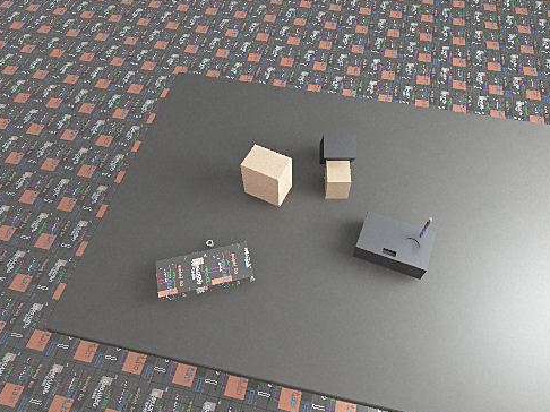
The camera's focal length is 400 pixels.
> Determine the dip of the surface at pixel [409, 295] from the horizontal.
0°
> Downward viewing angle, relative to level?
58°
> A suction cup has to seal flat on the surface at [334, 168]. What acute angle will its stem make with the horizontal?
90°
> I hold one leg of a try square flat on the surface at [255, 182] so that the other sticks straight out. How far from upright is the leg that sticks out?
90°
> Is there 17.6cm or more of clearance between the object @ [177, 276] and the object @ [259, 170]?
nope
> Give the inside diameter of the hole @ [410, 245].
3.1cm
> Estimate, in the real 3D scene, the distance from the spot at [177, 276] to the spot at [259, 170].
25.7cm
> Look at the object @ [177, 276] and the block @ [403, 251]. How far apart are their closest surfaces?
20.0cm
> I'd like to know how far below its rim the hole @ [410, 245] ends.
0.4cm
